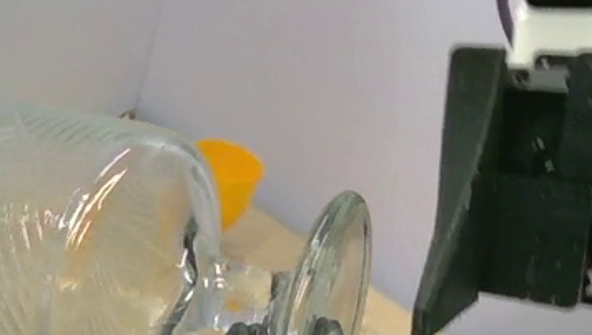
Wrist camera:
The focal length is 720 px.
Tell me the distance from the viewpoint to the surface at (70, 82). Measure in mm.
approx. 1005 mm
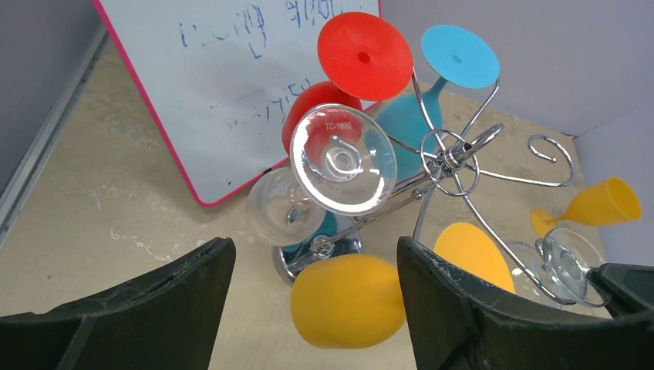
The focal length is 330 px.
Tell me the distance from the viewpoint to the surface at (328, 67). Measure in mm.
approx. 234 mm
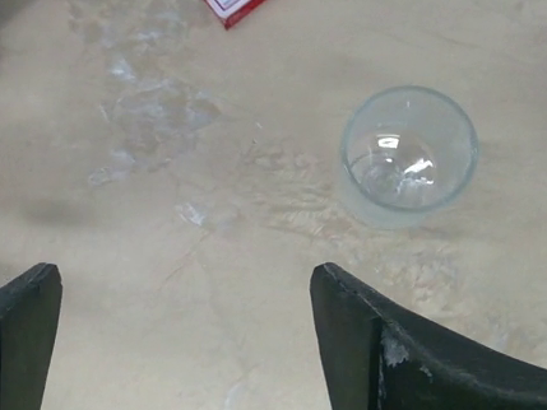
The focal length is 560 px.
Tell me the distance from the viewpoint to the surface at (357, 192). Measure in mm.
approx. 406 mm
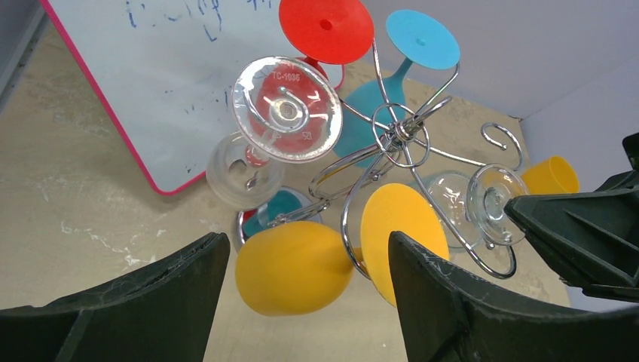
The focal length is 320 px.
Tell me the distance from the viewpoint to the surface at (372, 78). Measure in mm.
approx. 755 mm
